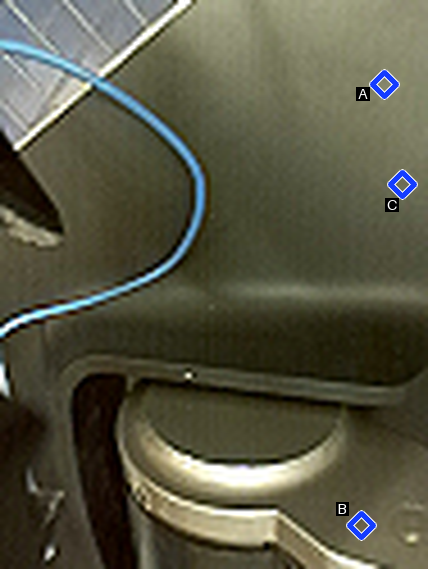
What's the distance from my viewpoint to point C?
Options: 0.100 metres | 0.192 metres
0.192 metres
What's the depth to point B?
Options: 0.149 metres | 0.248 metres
0.149 metres
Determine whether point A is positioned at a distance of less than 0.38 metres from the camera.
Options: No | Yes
Yes
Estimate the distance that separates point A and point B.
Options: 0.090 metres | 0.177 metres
0.177 metres
